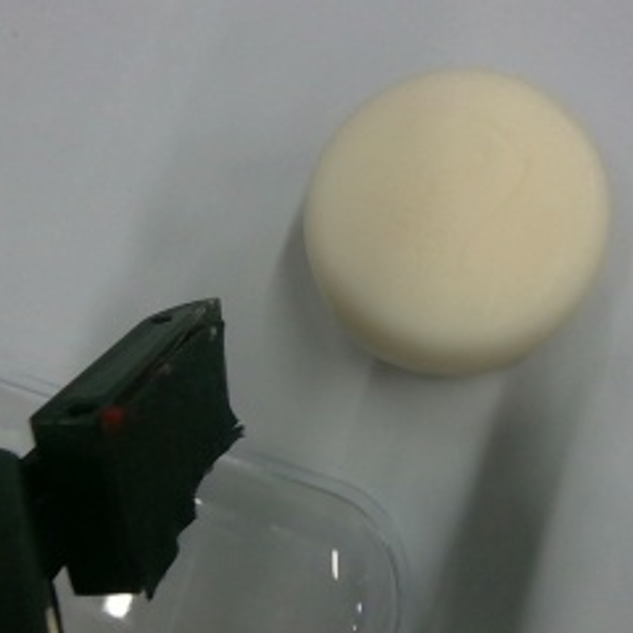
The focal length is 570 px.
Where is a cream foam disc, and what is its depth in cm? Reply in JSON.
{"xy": [457, 220], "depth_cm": 11.4}
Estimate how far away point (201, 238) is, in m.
0.158
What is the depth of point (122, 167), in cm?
16.4
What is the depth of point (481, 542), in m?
0.139
